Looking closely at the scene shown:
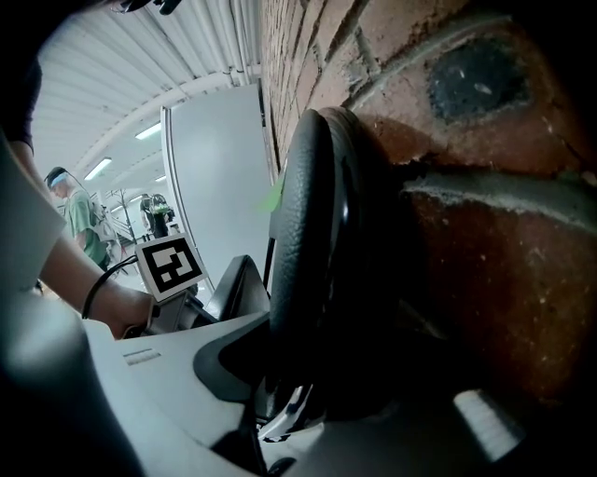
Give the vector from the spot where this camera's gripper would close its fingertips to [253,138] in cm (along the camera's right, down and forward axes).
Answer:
(-21.8, -57.0, 47.8)

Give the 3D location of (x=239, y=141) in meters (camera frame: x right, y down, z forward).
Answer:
(-0.293, -0.502, 0.576)

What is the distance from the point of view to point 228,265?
2.548ft

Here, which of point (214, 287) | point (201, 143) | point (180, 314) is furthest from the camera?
point (214, 287)

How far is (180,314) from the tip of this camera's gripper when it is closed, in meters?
0.117

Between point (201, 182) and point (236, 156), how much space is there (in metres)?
0.225

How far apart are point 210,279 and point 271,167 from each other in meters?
0.760

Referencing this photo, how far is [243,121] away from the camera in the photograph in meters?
0.545

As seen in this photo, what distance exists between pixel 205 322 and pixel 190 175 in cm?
77.0

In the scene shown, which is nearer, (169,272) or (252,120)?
(169,272)

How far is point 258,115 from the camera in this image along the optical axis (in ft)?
1.798

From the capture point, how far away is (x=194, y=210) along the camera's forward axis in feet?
2.101

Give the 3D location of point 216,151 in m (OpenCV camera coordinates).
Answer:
(-0.407, -0.455, 0.571)

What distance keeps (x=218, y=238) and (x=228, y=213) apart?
148mm

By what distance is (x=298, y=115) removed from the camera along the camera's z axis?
0.197 metres

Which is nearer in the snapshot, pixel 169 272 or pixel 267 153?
pixel 169 272

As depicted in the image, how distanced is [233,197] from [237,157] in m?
0.203

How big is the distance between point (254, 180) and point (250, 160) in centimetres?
10.1

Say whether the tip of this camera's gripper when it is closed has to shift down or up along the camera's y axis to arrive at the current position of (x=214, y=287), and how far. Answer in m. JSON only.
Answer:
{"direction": "down", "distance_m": 0.234}

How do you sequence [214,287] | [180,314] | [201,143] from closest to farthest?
[180,314] < [201,143] < [214,287]

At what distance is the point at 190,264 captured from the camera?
0.133 m

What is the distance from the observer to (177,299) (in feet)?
0.366

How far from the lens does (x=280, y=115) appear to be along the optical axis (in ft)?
1.192

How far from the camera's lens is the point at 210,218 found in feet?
2.210

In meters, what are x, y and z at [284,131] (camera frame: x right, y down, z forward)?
(-0.041, -0.327, 0.351)

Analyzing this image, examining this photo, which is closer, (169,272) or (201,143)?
(169,272)
